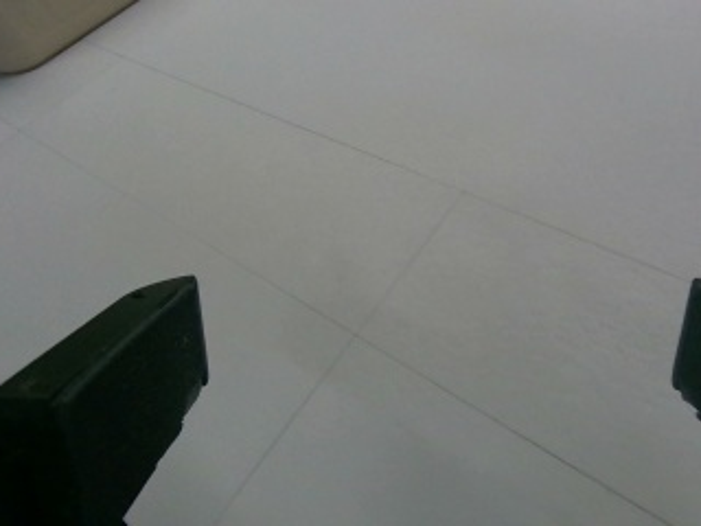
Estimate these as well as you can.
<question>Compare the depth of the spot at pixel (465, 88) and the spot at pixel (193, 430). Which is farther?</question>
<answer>the spot at pixel (465, 88)</answer>
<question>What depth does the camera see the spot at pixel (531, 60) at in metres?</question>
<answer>0.283 m</answer>
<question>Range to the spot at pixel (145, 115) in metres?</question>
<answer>0.334 m</answer>
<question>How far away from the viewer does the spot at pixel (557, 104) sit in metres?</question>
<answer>0.259 m</answer>
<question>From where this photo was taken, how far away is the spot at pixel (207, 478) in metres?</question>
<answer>0.190 m</answer>
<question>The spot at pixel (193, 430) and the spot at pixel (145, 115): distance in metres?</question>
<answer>0.227 m</answer>
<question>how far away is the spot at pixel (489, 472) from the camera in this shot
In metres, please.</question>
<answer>0.167 m</answer>
